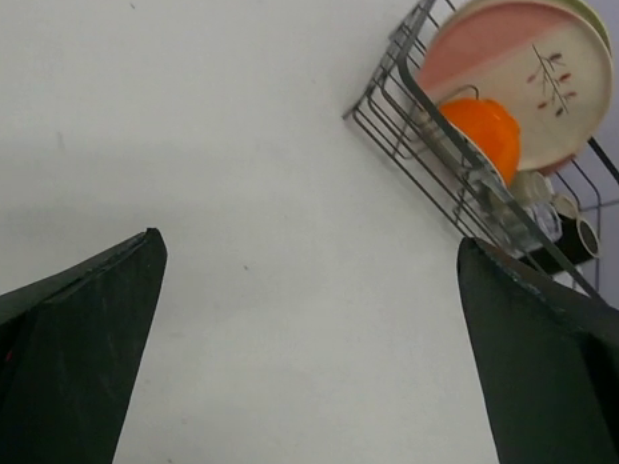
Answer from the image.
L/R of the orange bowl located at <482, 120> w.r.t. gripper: right
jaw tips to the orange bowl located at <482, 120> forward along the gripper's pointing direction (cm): 30.3
